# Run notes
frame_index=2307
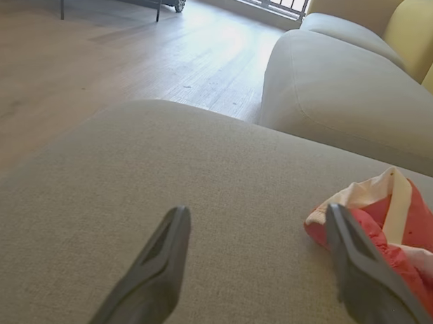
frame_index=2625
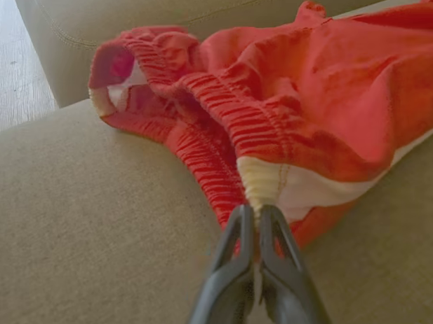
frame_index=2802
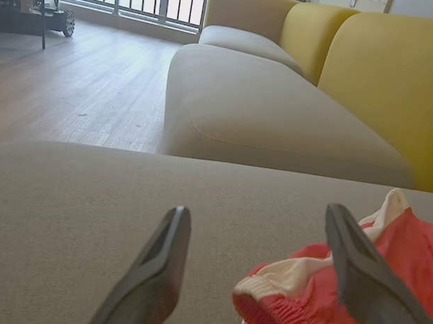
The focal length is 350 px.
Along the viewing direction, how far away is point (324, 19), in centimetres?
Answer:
162.9 cm
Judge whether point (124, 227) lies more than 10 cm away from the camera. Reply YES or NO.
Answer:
YES
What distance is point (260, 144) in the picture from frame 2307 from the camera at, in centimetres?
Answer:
43.6 cm
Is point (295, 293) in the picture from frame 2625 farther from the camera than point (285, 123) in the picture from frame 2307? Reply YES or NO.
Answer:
NO
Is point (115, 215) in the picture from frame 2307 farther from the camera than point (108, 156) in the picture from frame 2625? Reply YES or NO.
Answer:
YES
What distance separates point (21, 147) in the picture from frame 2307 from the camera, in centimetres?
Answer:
95.7 cm
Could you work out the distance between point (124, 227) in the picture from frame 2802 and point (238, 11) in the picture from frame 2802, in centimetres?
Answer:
246.6 cm
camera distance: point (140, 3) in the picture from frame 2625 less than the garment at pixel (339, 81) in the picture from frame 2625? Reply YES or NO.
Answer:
NO
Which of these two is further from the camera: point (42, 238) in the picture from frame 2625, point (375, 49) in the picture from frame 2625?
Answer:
Point (375, 49) in the picture from frame 2625
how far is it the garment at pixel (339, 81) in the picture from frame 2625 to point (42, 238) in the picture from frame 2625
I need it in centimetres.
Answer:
16.9 cm
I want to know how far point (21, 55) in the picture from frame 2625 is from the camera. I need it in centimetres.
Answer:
110.1 cm
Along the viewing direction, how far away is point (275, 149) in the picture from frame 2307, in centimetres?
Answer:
43.2 cm
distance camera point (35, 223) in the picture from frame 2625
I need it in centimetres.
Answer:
17.8 cm
